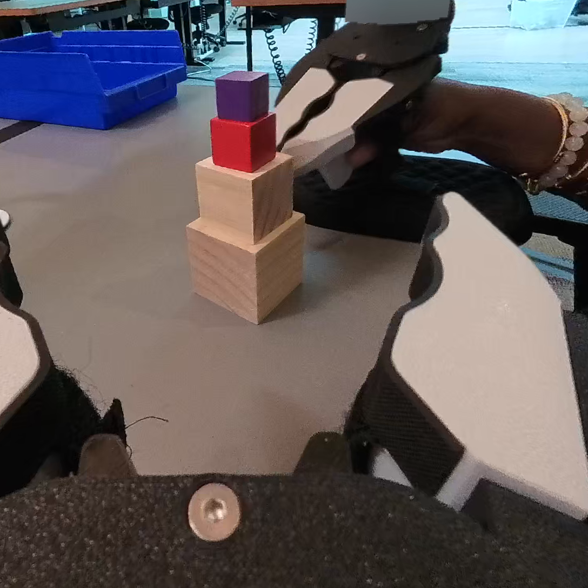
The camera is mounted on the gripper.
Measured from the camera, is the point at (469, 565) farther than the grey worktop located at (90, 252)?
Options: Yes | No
No
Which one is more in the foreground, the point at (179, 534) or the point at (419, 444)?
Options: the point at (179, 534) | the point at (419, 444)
the point at (179, 534)
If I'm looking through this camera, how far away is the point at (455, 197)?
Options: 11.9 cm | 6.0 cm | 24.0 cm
11.9 cm
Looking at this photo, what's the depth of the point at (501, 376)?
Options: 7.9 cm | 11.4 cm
7.9 cm
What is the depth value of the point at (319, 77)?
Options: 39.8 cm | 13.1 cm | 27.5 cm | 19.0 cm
27.5 cm
